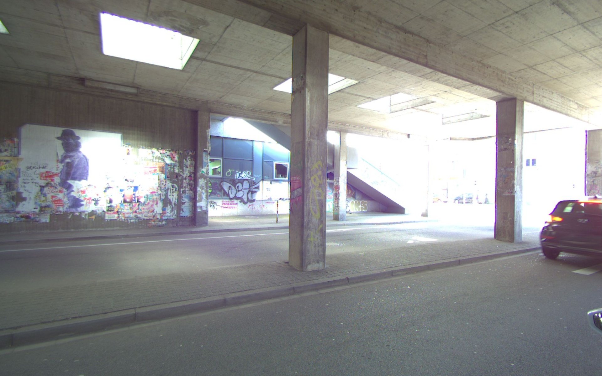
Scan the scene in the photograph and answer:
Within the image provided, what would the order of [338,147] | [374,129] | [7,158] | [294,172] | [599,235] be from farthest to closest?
[374,129]
[338,147]
[7,158]
[599,235]
[294,172]

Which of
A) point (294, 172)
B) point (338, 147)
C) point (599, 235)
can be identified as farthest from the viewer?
point (338, 147)

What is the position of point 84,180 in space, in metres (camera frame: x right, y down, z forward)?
(-7.41, -0.32, 10.48)

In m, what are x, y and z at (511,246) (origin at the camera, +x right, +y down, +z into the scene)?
(5.27, 1.37, 7.81)

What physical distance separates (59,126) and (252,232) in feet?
23.4

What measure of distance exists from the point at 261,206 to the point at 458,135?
1292 centimetres

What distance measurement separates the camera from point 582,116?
11728mm

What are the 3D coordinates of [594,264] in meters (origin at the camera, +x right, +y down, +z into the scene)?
(6.14, 1.51, 6.51)

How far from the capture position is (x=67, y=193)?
10.2 m

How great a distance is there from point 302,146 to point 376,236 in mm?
5849

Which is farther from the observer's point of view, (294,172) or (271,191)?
(271,191)

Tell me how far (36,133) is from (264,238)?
7919 millimetres

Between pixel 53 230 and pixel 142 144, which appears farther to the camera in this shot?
pixel 142 144

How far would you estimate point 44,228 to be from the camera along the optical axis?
9.93m

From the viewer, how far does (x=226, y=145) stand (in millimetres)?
16567

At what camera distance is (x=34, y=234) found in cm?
910

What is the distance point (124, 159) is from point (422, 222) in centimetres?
1311

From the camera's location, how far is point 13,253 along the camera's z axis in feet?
22.3

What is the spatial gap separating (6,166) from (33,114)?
172 cm

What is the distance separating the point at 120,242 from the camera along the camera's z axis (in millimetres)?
8376

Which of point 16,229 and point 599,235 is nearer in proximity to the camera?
point 599,235

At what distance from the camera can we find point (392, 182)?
2049 cm

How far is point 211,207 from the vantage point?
53.1ft
